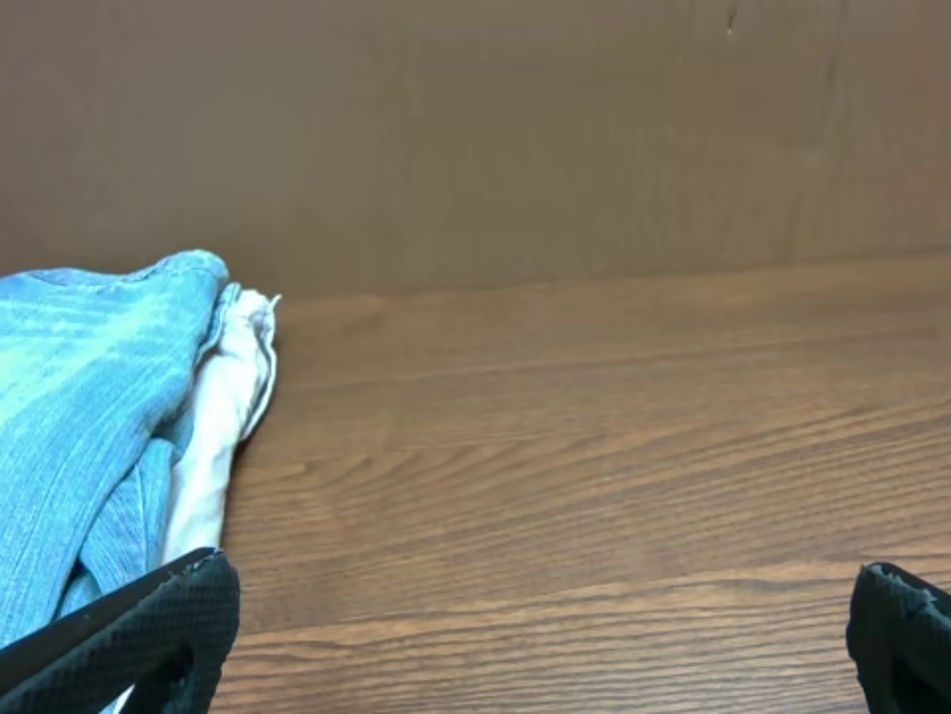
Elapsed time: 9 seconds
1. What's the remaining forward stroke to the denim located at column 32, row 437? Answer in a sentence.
To be level with the denim located at column 32, row 437, the gripper must still advance 180 mm.
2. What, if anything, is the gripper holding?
The gripper does not appear to be holding anything between its fingers.
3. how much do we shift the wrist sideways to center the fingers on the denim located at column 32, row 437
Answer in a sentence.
The left/right gap between the gripper fingers and the denim located at column 32, row 437 measures 241 mm to the left.
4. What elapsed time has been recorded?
9 seconds
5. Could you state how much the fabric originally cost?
The photo cannot tell.
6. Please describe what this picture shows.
The picture shows a wooden surface in front of a plain brownish backdrop, with folded light blue and whitish fabric at the left and dark gripper fingers at the lower corners.
